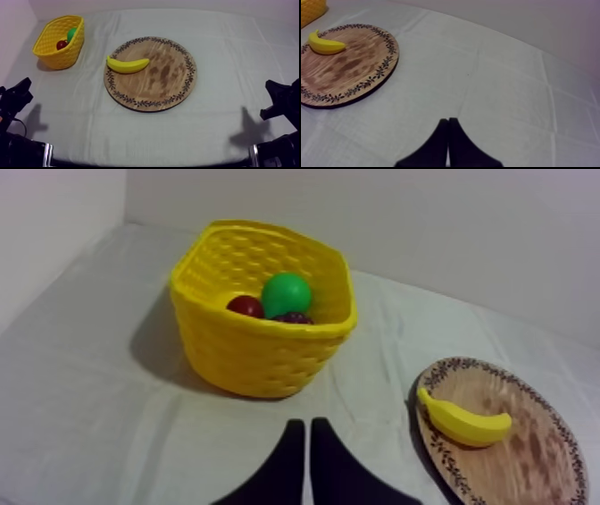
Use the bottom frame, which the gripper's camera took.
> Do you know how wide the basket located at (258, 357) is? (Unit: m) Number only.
0.179
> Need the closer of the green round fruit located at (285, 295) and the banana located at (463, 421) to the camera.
banana
